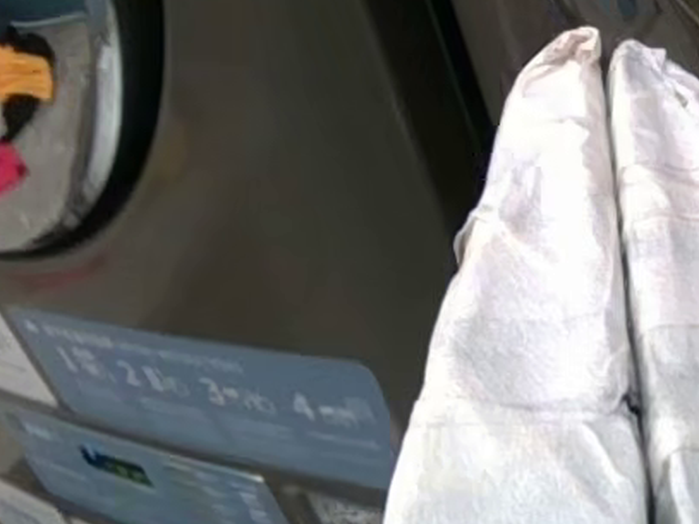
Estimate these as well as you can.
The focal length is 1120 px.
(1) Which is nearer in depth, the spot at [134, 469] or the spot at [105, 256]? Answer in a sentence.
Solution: Pretty sure it's the spot at [105, 256].
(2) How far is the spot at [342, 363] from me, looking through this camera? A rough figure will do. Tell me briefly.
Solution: 21 inches from the camera.
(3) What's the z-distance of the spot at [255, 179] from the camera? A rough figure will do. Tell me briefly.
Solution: Close to 19 inches.
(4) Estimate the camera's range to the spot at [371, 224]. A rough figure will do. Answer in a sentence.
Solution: It's about 19 inches away.
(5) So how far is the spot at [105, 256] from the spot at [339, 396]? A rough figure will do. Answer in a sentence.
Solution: I get 6 inches.
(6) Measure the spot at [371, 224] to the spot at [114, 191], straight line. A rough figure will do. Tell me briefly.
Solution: Around 6 inches.
